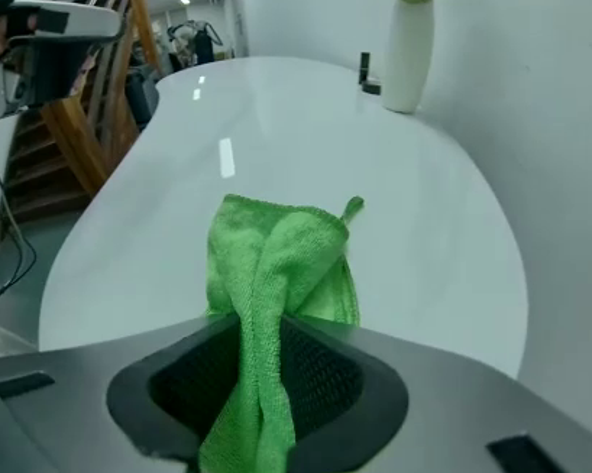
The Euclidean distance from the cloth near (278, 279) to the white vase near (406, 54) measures 0.373 m.
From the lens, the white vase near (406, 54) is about 0.250 m away.
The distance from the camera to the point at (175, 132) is 0.295 m.
